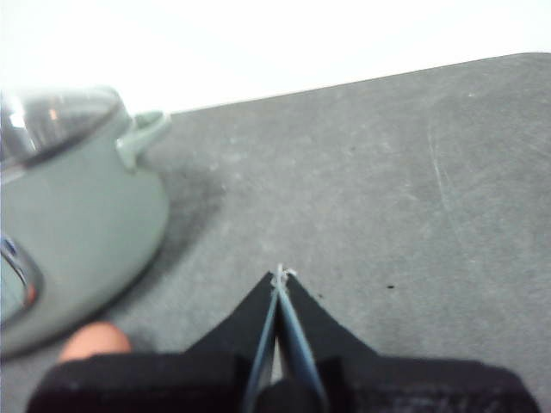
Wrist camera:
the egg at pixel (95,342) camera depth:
24.7 cm.
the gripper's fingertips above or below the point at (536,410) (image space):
Above.
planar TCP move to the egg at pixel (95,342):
Left 11.7 cm, down 9.7 cm.
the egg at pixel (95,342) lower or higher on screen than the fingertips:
Lower.
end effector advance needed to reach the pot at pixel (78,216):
13.7 cm.
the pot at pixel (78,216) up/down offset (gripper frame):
Down 3.3 cm.
